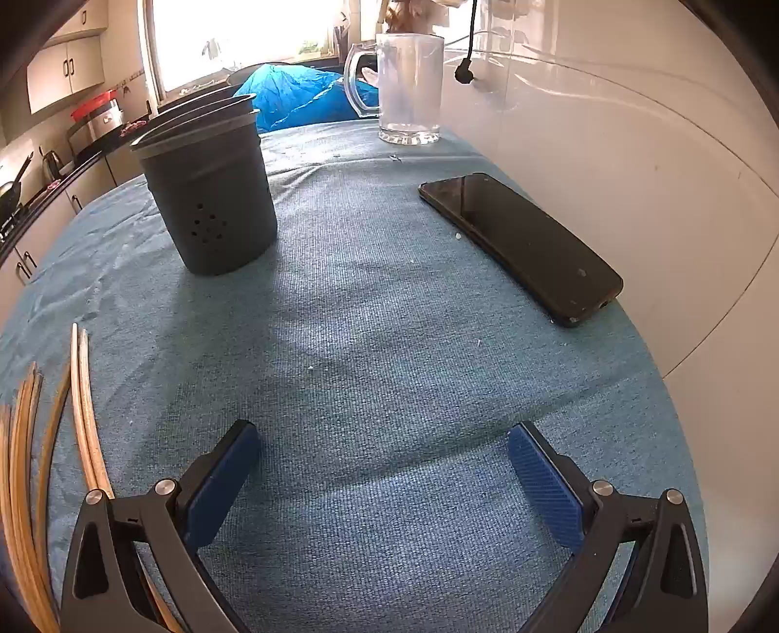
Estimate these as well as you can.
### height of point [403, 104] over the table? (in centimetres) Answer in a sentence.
Relative to the table, the height of point [403, 104] is 5.5 centimeters.

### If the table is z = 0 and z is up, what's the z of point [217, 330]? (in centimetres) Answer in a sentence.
Measured up from the table, point [217, 330] is at 0.0 centimeters.

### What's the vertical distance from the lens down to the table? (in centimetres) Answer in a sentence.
The lens's height over the table is 11.8 centimeters.

